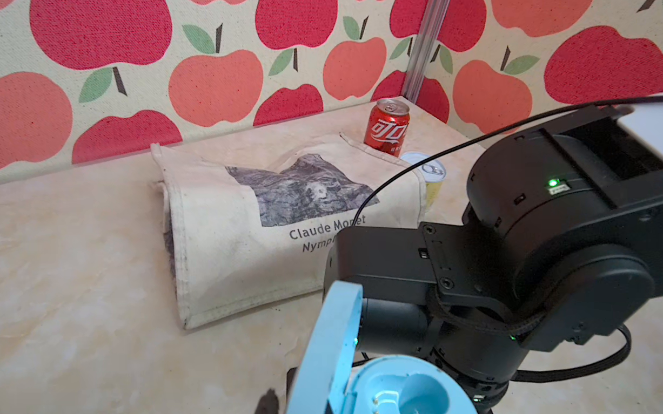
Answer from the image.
Determine whether the spot at pixel [144, 330] or the spot at pixel [168, 260] is closer to the camera.
(A) the spot at pixel [168, 260] (B) the spot at pixel [144, 330]
=> (B)
Is the spot at pixel [653, 186] nearer to the camera than the spot at pixel [128, 317], or the other way round?
(A) the spot at pixel [128, 317] (B) the spot at pixel [653, 186]
=> (B)
Is the distance from the camera to the spot at pixel [250, 331] greater than the distance to the spot at pixel [457, 256]?
(A) Yes (B) No
=> (A)
Give the depth of the spot at pixel [609, 178] relative to the camera.
(A) 30.5 centimeters (B) 54.9 centimeters (C) 16.9 centimeters (D) 9.4 centimeters
=> (C)
Kindly provide the distance between the spot at pixel [457, 256] and the spot at pixel [609, 178].
(A) 14.6 centimeters (B) 5.0 centimeters (C) 7.2 centimeters (D) 10.2 centimeters
=> (C)
